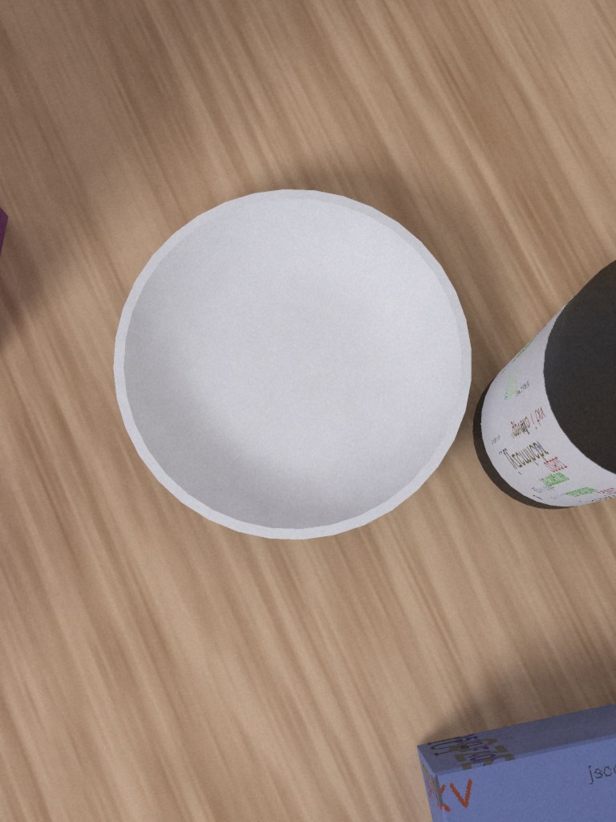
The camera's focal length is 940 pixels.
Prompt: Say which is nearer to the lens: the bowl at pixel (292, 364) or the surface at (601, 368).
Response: the surface at (601, 368)

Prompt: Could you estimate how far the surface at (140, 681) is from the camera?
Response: about 28.2 cm

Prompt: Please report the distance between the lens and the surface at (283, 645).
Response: about 28.3 cm

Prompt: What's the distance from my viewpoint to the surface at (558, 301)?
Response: about 30.1 cm

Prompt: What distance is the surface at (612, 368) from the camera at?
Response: about 17.7 cm

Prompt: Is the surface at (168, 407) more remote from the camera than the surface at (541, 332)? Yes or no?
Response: yes

